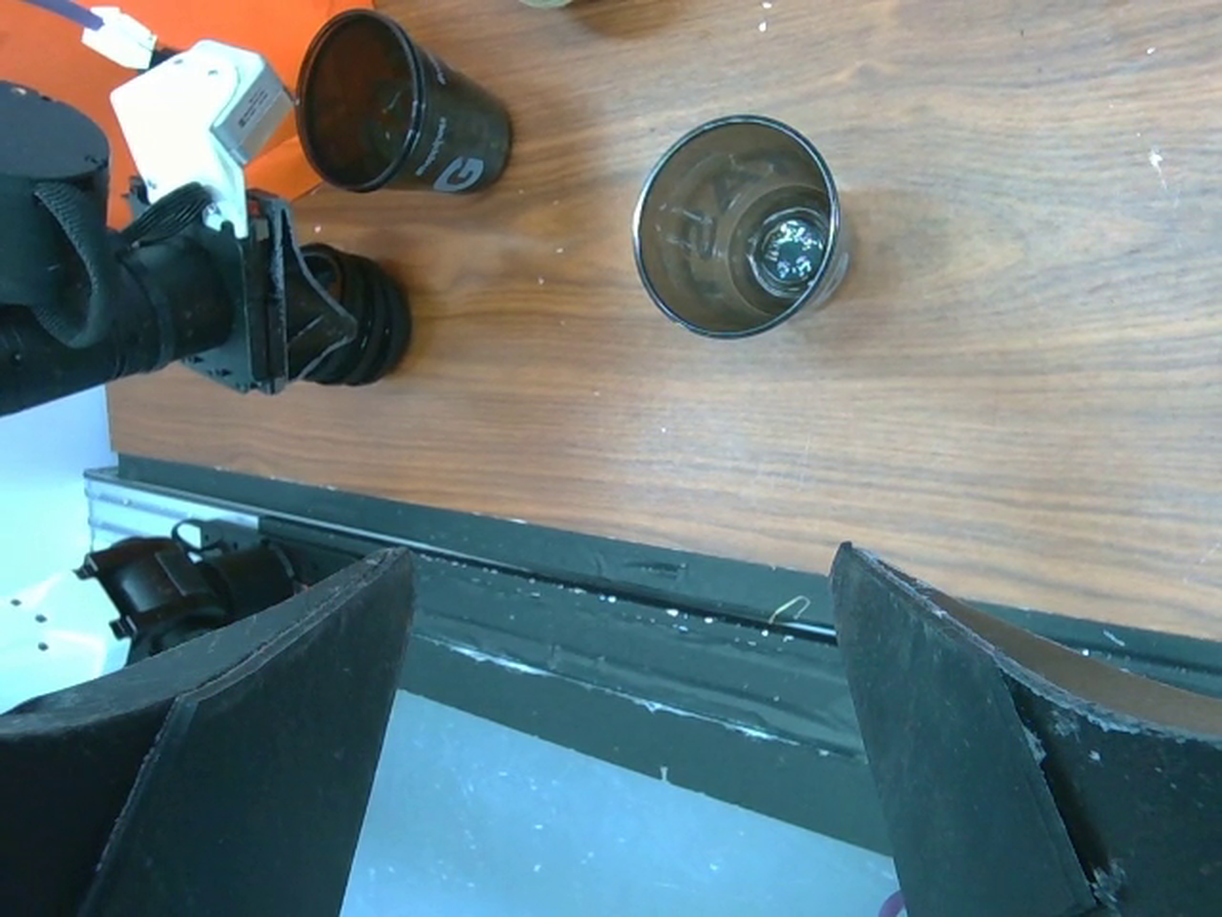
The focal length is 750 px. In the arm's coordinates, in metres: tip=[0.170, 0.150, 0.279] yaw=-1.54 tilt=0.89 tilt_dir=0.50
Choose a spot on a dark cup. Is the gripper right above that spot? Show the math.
Dark cup: pixel (388, 119)
Going straight down, the gripper lands at: (882, 452)
Gap right in the image ≈ -0.272 m
Gap up in the image ≈ 0.190 m
Image right, in the arm's axes = (cos(yaw), sin(yaw)) = (cos(-1.54), sin(-1.54)) = (0.031, -1.000)
Image up, in the arm's axes = (-sin(yaw), cos(yaw)) = (1.000, 0.031)
Move = gap right × image right + gap up × image up = -0.272 × (0.031, -1.000) + 0.190 × (1.000, 0.031) = (0.182, 0.278) m
New position = tip + move = (0.170, 0.150) + (0.182, 0.278) = (0.352, 0.428) m
Distance to move = √(0.182² + 0.278²) = 0.332 m
Lined up (within 0.02 m)? 0.332 ≥ 0.02, so no
